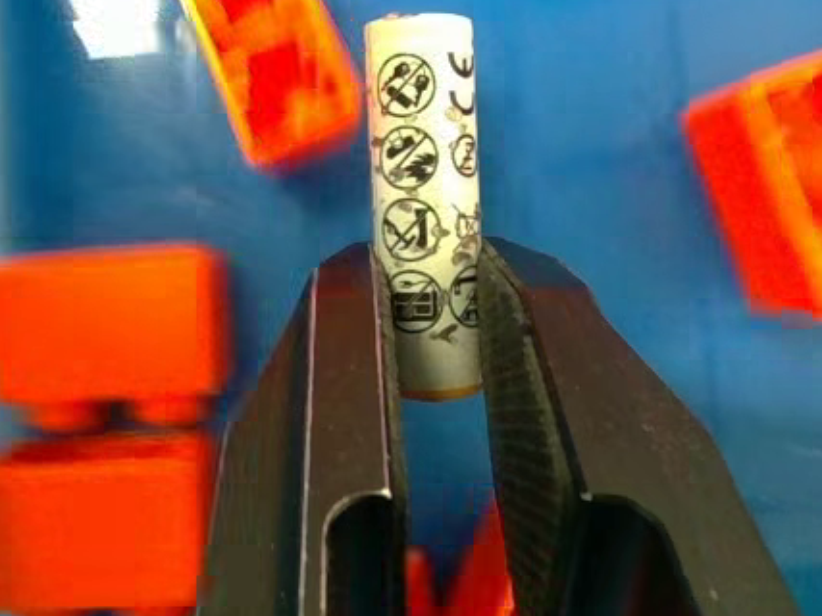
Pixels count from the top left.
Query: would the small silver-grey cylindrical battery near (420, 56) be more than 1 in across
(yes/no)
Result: no
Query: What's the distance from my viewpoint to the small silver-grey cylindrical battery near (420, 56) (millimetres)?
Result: 96
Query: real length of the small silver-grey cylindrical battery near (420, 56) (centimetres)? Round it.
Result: 5
